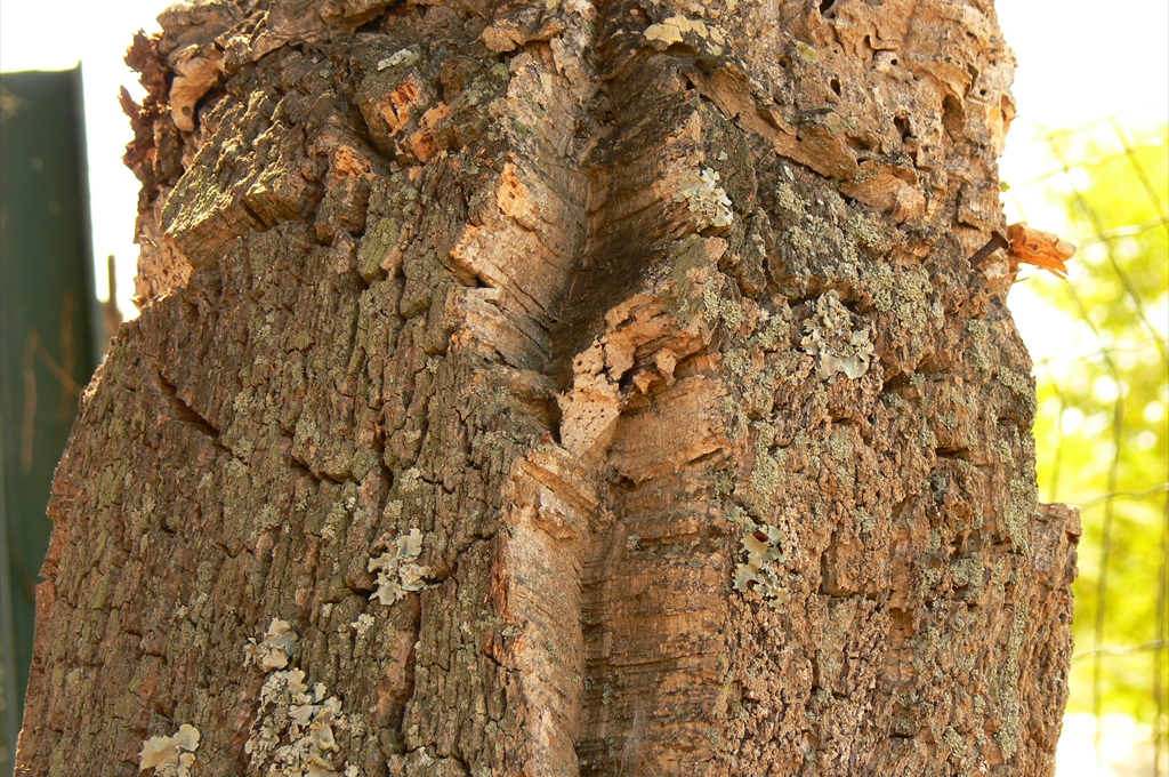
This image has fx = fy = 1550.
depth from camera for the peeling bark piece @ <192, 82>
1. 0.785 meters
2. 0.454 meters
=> 1.
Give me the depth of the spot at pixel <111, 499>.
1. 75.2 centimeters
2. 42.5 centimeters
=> 1.
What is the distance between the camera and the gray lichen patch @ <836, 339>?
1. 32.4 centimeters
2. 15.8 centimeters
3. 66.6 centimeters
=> 3.
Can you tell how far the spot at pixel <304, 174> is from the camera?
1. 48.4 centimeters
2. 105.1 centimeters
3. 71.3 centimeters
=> 3.
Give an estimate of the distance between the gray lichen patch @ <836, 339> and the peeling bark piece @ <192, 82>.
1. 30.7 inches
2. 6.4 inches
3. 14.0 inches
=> 3.
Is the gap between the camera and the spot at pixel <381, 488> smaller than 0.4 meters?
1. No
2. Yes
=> 1.
